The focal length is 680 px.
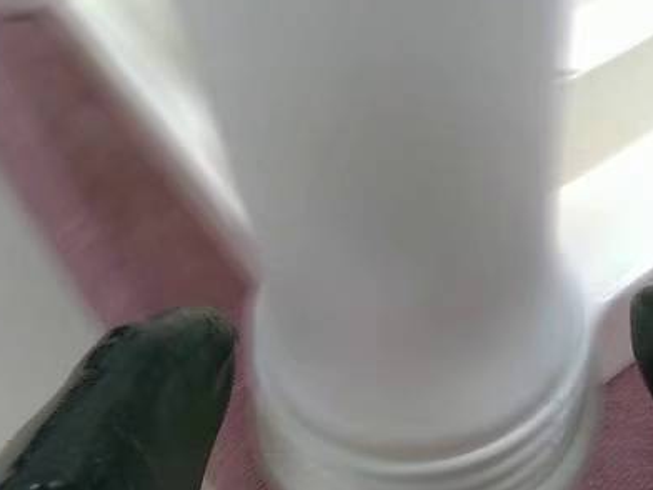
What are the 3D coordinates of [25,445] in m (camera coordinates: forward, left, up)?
(0.066, 0.029, -0.019)

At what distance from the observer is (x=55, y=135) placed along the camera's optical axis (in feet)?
0.92

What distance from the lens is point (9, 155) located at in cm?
27.8

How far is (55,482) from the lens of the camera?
6.1 cm

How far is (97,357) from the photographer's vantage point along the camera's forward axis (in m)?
0.08

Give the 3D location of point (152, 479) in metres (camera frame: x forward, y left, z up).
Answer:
(0.072, 0.018, -0.025)

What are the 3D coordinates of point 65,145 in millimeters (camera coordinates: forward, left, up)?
(275, 102, 39)

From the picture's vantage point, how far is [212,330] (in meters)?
0.10

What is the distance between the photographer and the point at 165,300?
204mm

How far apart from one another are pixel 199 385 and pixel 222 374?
0.01m

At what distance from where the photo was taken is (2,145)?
0.28 meters

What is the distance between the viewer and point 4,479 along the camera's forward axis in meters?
0.06

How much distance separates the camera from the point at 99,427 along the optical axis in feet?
0.22
